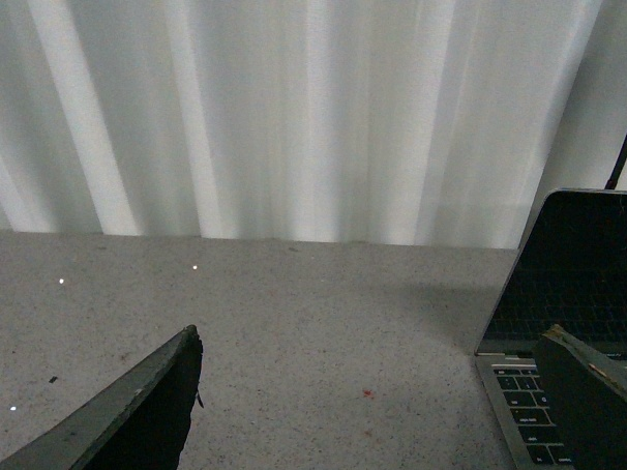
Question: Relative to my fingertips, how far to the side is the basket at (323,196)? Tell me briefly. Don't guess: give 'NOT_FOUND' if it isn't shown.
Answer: NOT_FOUND

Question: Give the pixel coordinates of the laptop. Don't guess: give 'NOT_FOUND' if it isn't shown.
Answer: (580,300)

